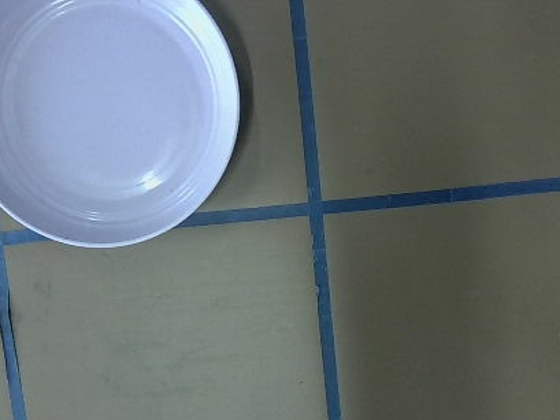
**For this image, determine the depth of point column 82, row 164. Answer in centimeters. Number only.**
46.7

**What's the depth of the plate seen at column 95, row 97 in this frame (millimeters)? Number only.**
462

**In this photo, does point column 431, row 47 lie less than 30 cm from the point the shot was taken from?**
No.

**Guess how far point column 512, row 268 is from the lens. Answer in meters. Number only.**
0.457

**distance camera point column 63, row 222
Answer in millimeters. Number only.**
460

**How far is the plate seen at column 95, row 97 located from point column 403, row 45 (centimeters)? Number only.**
22.4

